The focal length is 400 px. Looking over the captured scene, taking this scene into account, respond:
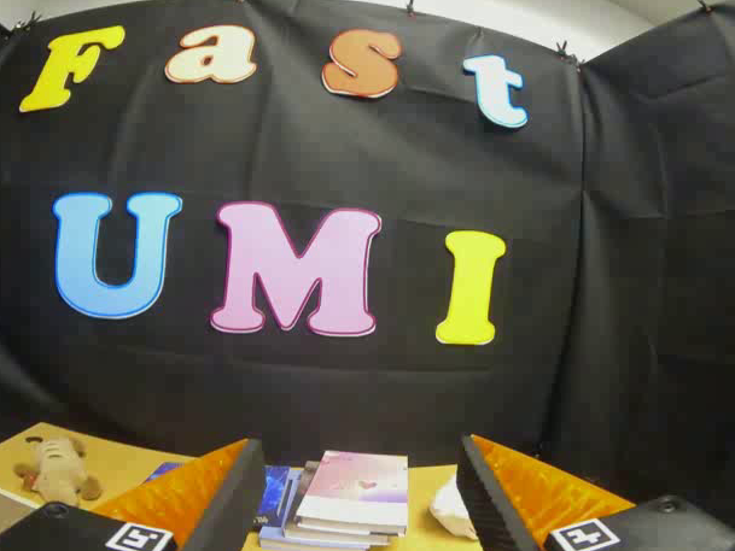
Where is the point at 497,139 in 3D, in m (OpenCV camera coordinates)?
(0.353, -0.427, 0.979)

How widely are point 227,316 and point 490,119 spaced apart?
0.894m

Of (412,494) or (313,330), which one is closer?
(412,494)

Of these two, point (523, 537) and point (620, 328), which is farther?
point (620, 328)

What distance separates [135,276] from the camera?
2.640 feet

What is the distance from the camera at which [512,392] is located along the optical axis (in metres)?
0.964

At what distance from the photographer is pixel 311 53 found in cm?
89.3

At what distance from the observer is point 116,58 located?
79.6 centimetres

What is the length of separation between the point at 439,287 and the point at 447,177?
0.314m

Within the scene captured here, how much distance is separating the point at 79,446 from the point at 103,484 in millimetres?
144

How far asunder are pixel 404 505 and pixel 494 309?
609 millimetres

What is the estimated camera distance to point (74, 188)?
2.571 ft

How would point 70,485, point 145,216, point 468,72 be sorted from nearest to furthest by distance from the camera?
1. point 70,485
2. point 145,216
3. point 468,72

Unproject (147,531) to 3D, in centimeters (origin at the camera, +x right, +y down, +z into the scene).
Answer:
(-5.0, 6.6, 6.1)

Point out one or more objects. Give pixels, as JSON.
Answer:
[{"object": "small plush toy", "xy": [59, 470]}]

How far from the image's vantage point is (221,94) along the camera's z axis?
84.7cm

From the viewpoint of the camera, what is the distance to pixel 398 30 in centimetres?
93.8

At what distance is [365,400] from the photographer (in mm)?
887
